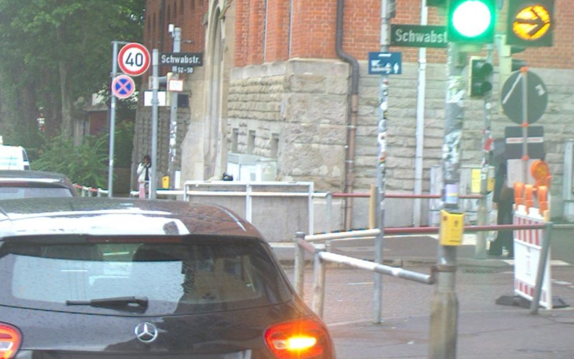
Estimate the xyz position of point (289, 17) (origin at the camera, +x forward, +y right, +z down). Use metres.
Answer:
(41.88, 0.04, -3.23)

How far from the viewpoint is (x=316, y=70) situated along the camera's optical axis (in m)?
37.8

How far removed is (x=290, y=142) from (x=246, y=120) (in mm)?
7459

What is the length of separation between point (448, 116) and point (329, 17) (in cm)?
282

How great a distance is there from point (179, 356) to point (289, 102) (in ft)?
110

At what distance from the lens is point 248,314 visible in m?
7.66

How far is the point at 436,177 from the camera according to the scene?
1494 inches

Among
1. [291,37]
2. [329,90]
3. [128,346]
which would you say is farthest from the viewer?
[291,37]

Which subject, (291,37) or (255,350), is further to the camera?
(291,37)

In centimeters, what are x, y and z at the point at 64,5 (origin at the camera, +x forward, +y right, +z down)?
(6058, -652, -503)

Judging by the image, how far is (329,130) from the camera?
124 feet

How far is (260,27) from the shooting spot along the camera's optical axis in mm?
47847

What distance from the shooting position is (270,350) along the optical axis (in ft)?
24.9

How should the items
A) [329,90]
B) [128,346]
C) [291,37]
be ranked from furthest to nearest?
1. [291,37]
2. [329,90]
3. [128,346]

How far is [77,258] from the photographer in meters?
7.65

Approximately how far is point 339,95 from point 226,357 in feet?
100.0

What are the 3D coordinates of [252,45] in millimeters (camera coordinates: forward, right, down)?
(48028, -796, -3079)

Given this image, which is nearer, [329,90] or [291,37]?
[329,90]

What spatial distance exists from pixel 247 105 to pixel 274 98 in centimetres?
481

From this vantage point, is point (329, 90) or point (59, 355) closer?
point (59, 355)

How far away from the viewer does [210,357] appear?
7.49 m

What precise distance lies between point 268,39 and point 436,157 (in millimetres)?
10852

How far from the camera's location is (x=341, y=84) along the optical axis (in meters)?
37.8
